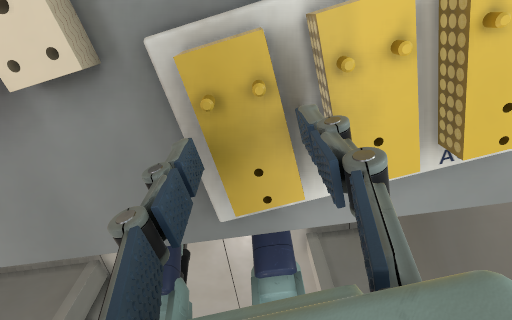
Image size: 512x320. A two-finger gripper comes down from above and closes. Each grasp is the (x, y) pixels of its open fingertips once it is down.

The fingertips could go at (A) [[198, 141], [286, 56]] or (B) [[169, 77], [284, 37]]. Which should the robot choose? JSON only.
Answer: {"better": "A", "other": "off_balance"}

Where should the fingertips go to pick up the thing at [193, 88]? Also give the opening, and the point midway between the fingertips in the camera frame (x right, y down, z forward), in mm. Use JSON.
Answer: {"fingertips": [[197, 139], [298, 111]], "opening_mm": 77, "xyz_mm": [-6, -25, 212]}

